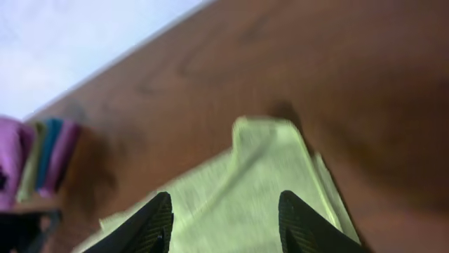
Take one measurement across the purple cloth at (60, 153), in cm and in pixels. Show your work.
True span ≈ 14.7 cm
Endpoints: (44, 197), (73, 122)
Span in pixels = √((73 − 44)² + (197 − 122)²) = 80 px
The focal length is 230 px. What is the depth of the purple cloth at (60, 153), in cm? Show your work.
Distance from the camera = focal length × true span / span in pixels = 230 × 14.7 / 80 = 42.3 cm
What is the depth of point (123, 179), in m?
0.32
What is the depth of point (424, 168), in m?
0.14
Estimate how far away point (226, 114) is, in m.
0.25
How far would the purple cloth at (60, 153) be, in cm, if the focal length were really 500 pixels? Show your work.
Distance from the camera = focal length × true span / span in pixels = 500 × 14.7 / 80 = 91.9 cm
